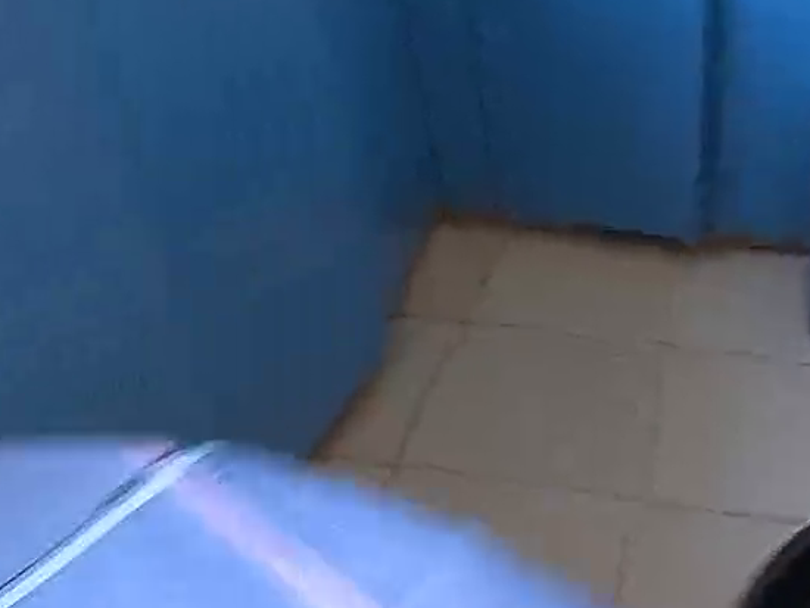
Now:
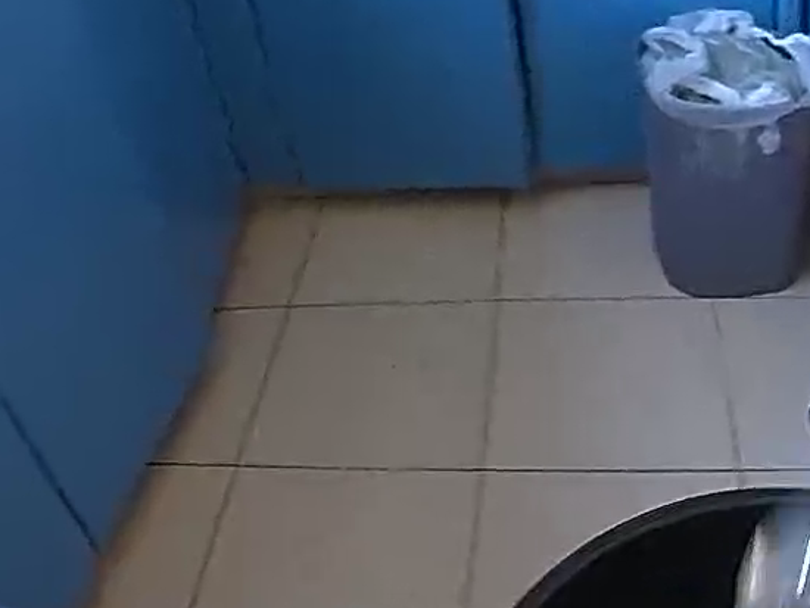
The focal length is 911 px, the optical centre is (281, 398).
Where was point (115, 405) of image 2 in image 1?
[297, 386]
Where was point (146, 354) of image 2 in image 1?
[330, 343]
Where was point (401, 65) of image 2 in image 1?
[595, 108]
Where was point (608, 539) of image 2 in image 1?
out of view
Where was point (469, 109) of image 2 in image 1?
[652, 160]
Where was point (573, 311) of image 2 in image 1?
[728, 365]
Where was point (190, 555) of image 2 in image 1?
hidden
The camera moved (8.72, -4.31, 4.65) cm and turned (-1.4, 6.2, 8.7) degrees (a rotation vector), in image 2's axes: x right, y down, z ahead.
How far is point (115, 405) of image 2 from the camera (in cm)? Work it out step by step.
In image 1: (297, 386)
Lens distortion: small
Corrected for the turn = (297, 386) rotated by (1.4, -6.2, -8.7) degrees = (195, 369)
Shift in x = 195 − 115 = 80 px
Pixels from centre = 195 − 281 = -86 px
Depth = (focal length × move right − pixels from centre × move ahead) ÷ shift = (911 × 8.72 − (-86) × 4.65) ÷ 80 = (7943.92 − (-399.9)) ÷ 80 = 8343.82 ÷ 80 = 104.3 cm
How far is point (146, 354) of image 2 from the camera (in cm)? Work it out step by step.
In image 1: (330, 343)
Lens distortion: small
Corrected for the turn = (330, 343) rotated by (1.4, -6.2, -8.7) degrees = (221, 321)
Shift in x = 221 − 146 = 75 px
Pixels from centre = 221 − 281 = -60 px
Depth = (focal length × move right − pixels from centre × move ahead) ÷ shift = (911 × 8.72 − (-60) × 4.65) ÷ 75 = (7943.92 − (-279)) ÷ 75 = 8222.92 ÷ 75 = 109.6 cm
